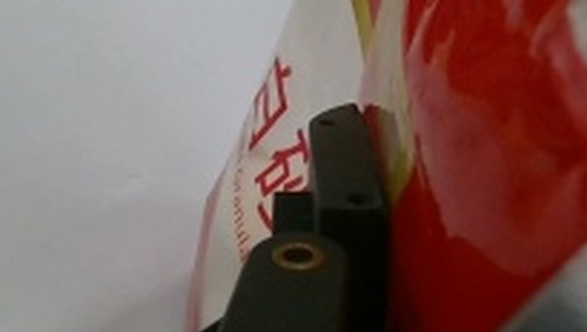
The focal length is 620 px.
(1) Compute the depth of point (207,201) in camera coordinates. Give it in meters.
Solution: 0.250 meters
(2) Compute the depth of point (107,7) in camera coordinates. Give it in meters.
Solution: 0.282 meters
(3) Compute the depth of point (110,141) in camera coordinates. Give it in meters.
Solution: 0.253 meters
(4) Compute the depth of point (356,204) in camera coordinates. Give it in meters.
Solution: 0.088 meters
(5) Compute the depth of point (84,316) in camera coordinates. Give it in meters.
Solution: 0.220 meters
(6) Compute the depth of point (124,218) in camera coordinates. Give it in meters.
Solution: 0.241 meters
